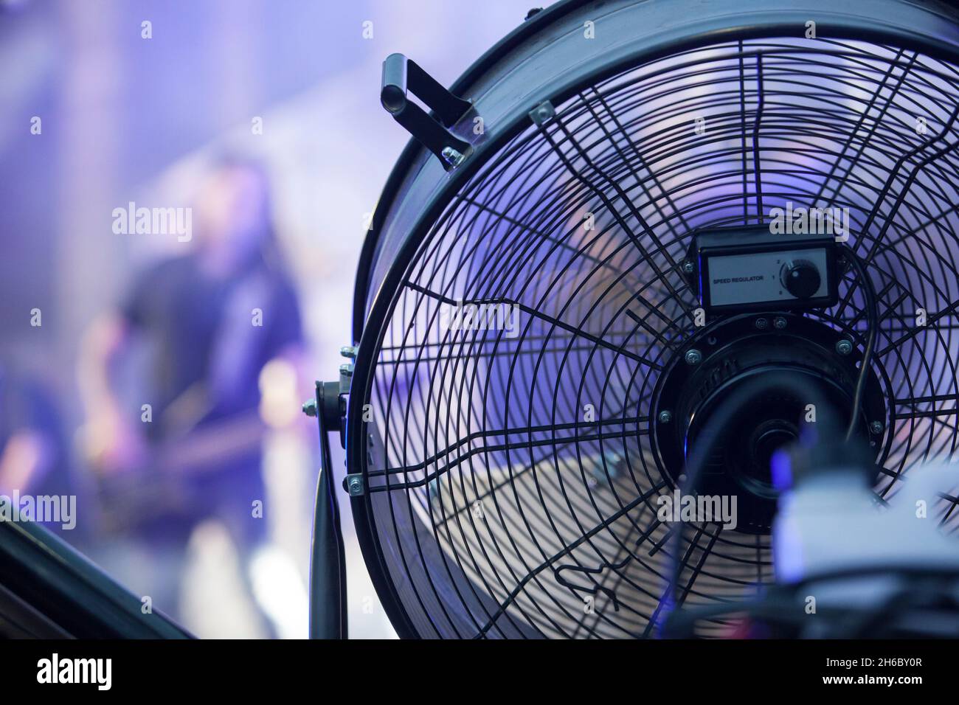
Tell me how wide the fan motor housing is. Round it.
17 cm
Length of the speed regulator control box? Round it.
11 cm
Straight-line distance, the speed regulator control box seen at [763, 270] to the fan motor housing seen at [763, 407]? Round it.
10 cm
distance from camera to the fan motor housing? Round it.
95 cm
